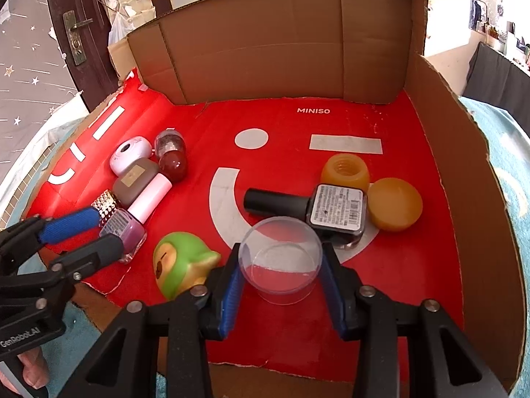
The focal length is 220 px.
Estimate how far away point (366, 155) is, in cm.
18.0
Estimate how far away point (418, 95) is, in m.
0.160
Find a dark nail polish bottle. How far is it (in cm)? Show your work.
Location: (335, 211)
Edge pixels: (243, 201), (365, 220)
Apparent size = √((365 − 243)² + (220 − 201)²) = 123 px
Real size ≈ 7.6 cm
Depth = focal length × real size / apparent size = 220 × 7.6 / 123 = 13.6 cm
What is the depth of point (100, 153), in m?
0.200
